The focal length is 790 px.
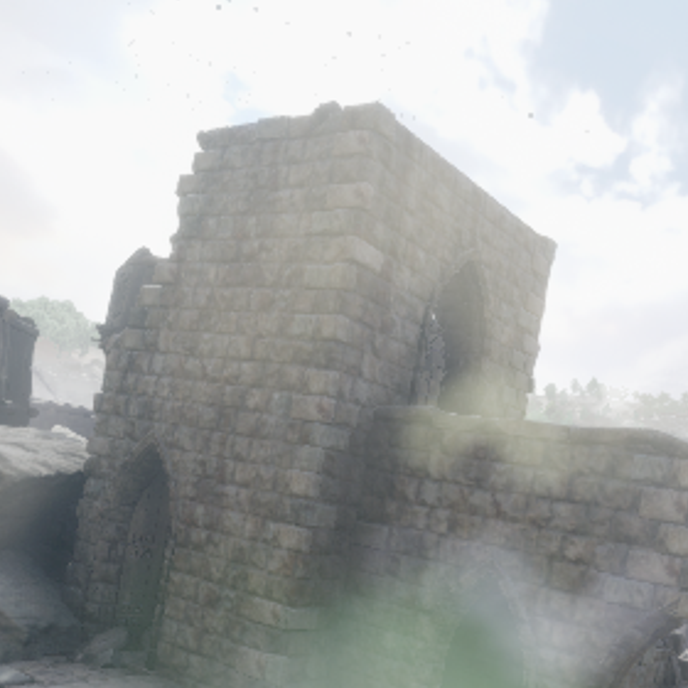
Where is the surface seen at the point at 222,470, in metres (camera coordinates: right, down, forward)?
(-1.98, 2.18, 13.86)

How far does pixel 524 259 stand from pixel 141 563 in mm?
9725

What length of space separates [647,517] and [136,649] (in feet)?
32.4

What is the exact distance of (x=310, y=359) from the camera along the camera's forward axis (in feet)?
42.8

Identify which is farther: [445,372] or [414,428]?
[445,372]

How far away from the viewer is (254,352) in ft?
45.9

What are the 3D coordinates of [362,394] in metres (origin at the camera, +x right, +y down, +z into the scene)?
(0.34, 0.85, 13.19)

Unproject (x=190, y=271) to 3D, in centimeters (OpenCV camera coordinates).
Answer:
(-259, -116, 1564)

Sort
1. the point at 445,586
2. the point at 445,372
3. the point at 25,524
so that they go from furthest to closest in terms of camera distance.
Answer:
the point at 445,372 > the point at 25,524 > the point at 445,586

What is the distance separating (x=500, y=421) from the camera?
11638 mm

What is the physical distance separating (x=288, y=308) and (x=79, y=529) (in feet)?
21.1

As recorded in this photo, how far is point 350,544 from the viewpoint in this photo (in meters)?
13.0

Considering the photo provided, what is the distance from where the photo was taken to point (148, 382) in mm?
15758

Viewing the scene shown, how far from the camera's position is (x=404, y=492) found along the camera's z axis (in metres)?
12.6

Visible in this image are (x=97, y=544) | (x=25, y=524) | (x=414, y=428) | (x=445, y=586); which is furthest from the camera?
(x=25, y=524)

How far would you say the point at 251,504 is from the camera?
1319 centimetres

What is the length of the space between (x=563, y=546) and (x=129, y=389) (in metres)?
9.15

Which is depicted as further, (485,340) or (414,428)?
(485,340)

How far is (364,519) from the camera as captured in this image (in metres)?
13.0

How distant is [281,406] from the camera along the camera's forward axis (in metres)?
13.3

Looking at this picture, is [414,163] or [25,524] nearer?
[414,163]

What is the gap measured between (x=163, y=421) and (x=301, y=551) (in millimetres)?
4261

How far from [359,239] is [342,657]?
6.71 m
